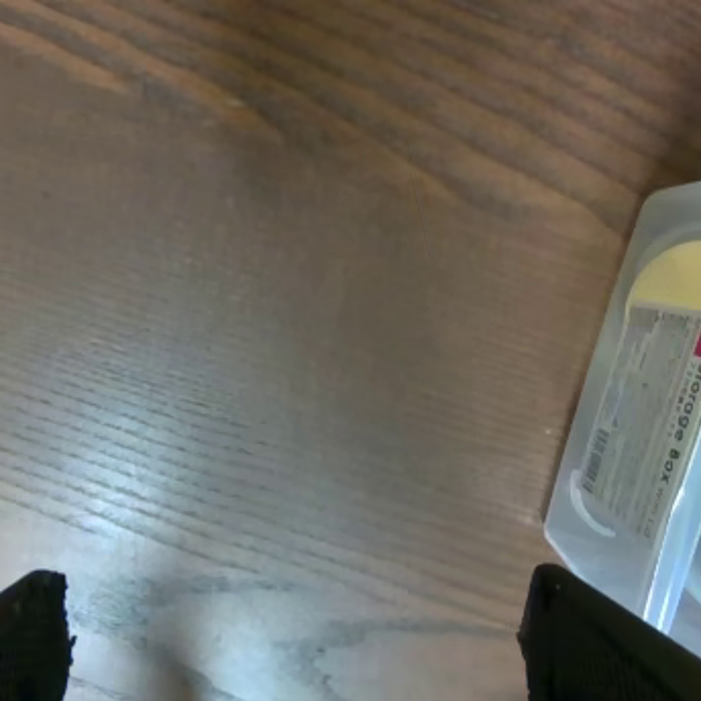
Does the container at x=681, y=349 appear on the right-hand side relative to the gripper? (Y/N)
Y
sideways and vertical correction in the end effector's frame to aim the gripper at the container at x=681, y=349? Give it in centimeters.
right 13.5 cm; down 2.0 cm
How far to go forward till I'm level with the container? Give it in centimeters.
13.2 cm
